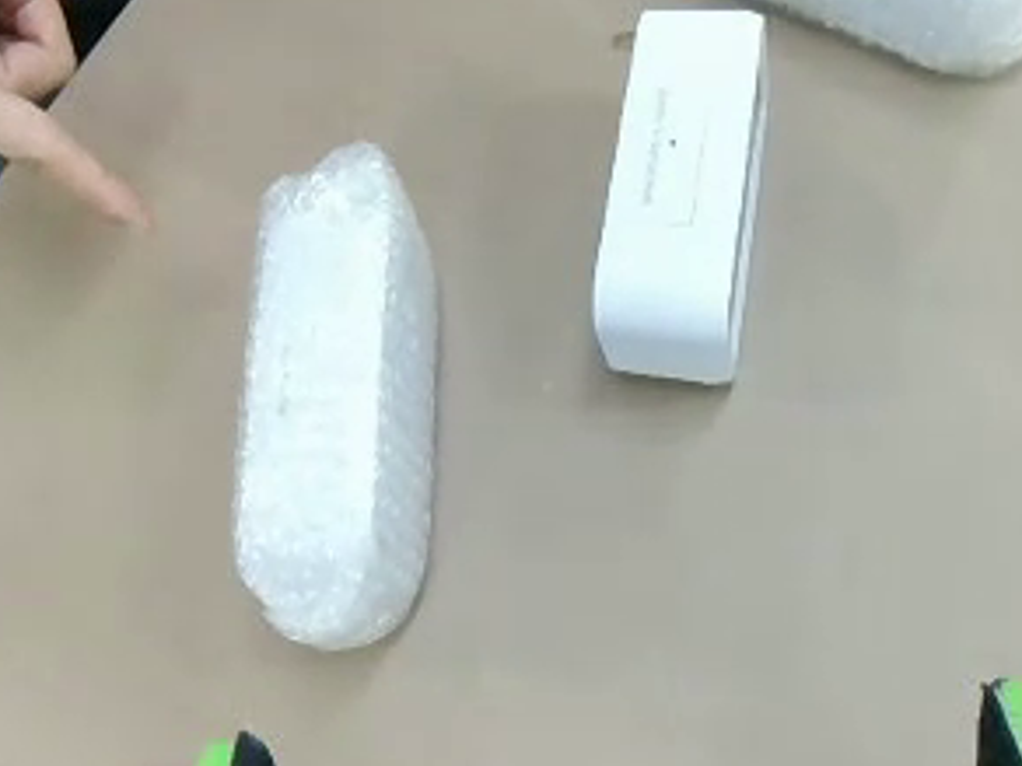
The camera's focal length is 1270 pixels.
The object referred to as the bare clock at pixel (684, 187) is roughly 14 cm long.
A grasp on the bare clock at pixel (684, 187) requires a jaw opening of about 5 cm.
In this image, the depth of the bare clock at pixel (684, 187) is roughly 44 cm.
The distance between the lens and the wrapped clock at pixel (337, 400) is 42 cm.
